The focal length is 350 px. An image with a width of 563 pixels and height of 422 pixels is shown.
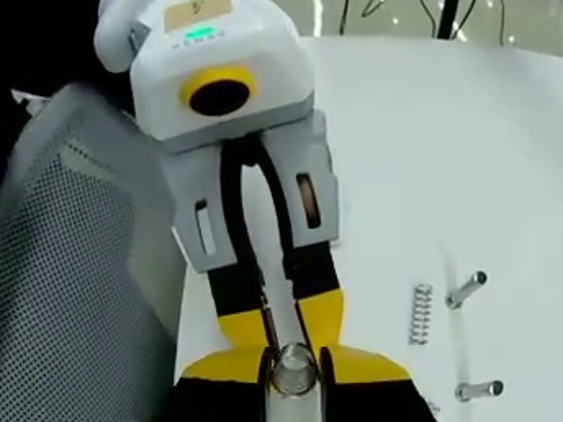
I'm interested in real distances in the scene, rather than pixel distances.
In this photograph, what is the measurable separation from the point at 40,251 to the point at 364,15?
2.194 m

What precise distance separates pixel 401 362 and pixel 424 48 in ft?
1.498

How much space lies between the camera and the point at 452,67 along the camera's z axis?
0.442 meters

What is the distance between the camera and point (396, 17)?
1856 mm

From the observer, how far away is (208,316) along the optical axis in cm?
28.3

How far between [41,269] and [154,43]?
19.0cm

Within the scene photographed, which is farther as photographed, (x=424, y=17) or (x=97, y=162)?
(x=424, y=17)

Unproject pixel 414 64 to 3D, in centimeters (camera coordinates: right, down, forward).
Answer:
(19.5, -21.3, 44.8)

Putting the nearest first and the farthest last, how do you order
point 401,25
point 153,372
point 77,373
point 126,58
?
point 126,58 < point 77,373 < point 153,372 < point 401,25

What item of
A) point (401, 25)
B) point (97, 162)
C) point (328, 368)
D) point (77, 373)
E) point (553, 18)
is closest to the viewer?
point (328, 368)

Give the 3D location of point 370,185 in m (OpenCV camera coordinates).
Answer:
(0.090, -0.025, 0.342)

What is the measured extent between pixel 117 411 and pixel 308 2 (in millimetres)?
2441

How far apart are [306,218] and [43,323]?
0.196 metres

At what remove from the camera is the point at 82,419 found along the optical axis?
19.8 centimetres

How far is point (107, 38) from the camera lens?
4.21 inches

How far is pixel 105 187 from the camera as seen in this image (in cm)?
26.7

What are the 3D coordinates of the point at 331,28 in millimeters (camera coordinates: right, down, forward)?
(294, -1073, 1831)

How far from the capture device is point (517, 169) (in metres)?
0.337

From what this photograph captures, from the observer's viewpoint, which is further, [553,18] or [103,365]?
[553,18]

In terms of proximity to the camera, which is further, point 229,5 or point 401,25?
point 401,25

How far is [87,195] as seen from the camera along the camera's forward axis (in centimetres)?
24.7

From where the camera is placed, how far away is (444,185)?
33.4cm

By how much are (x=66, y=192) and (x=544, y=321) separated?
0.425m
